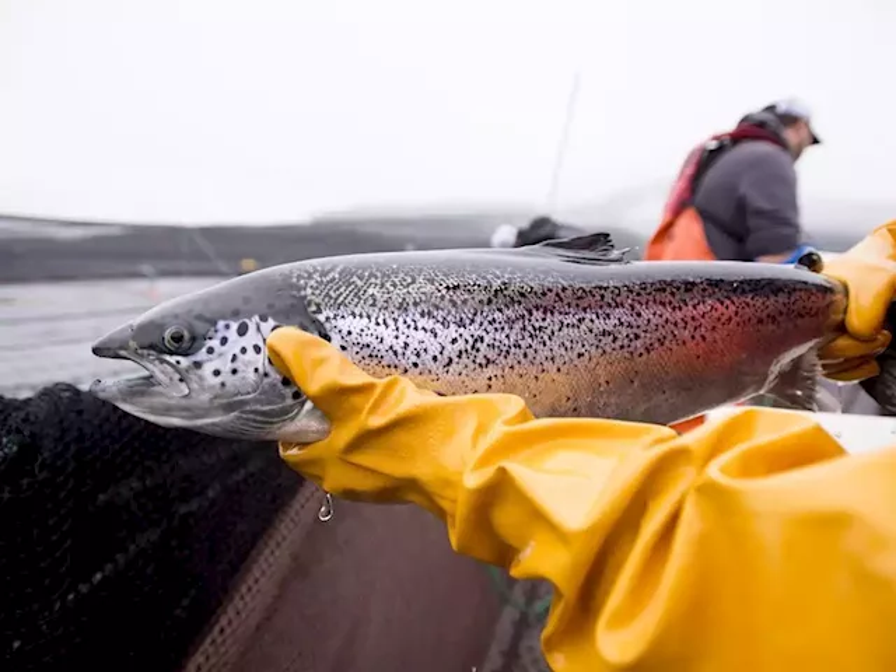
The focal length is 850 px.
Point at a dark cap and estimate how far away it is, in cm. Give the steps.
Position in the image: (793, 114)
Edge pixels: (773, 102), (821, 140)
Apparent span = sqrt((821 - 773)^2 + (140 - 102)^2) = 61 px
Real span: about 26.2 cm
Distance = focal length * real span / apparent span = 850 * 26.2 / 61 = 365.1 cm
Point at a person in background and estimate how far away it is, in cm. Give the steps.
Position in the image: (739, 193)
Edge pixels: (682, 259), (808, 111)
Apparent span = sqrt((808 - 682)^2 + (259 - 111)^2) = 194 px
Real span: about 79.8 cm
Distance = focal length * real span / apparent span = 850 * 79.8 / 194 = 349.6 cm
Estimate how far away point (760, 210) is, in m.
3.320
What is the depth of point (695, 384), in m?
2.346
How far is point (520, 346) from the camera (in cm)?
213.8
